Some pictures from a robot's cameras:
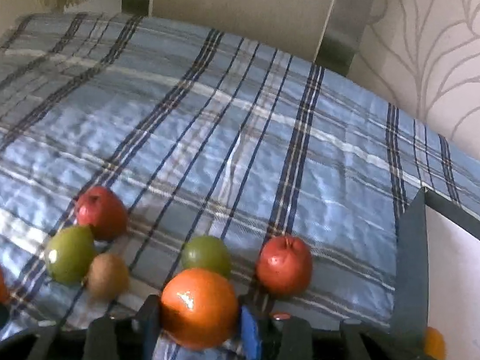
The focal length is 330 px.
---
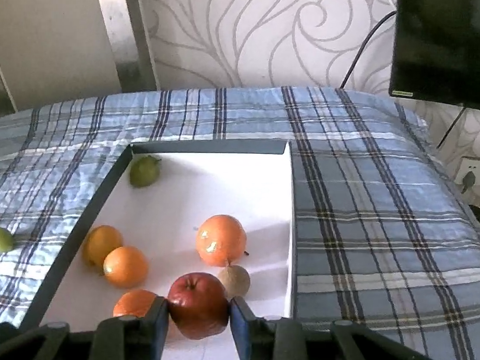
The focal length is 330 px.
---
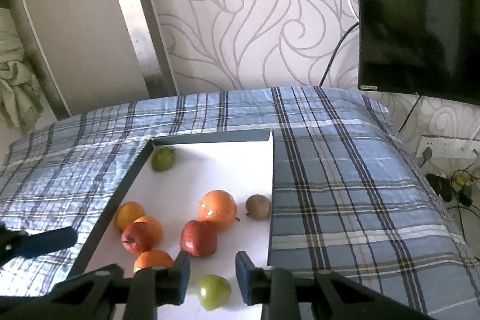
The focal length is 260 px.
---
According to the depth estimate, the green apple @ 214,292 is 19 centimetres from the camera.
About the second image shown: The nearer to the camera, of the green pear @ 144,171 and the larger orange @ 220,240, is the larger orange.
